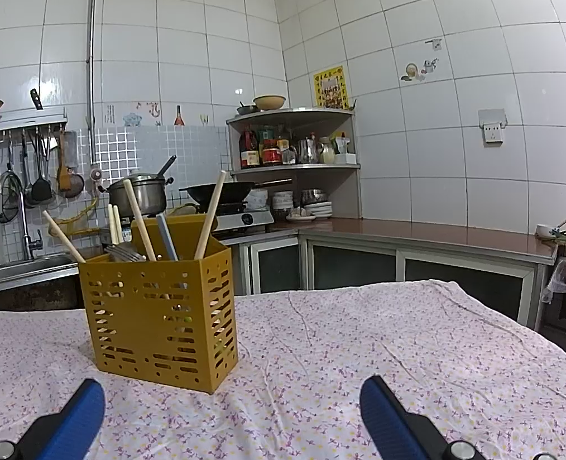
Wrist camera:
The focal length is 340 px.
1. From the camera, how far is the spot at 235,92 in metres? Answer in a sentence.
The spot at 235,92 is at a depth of 2.08 metres.
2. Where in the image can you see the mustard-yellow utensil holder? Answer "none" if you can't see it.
162,318
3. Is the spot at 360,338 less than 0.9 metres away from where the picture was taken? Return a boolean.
true
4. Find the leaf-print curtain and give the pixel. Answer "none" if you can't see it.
none
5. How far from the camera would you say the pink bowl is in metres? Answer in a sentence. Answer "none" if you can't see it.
none
